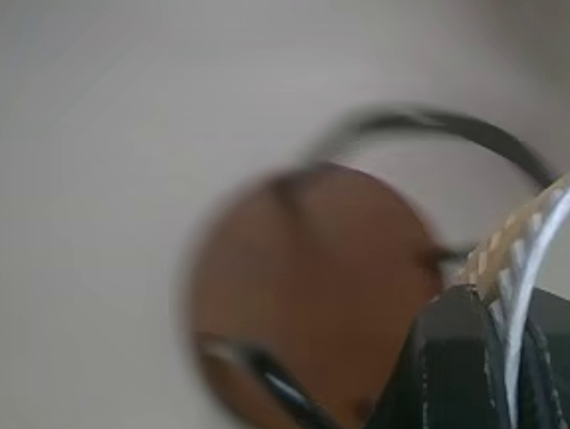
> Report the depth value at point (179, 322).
Somewhere near 290 millimeters.
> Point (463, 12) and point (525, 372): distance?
About 277 millimeters, straight-line.
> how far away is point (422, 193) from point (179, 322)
I'd say 105 millimeters.
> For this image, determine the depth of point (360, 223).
I'd estimate 303 millimeters.
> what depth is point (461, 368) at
Looks like 69 millimeters.
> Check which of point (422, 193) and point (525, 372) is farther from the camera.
The more distant is point (422, 193).
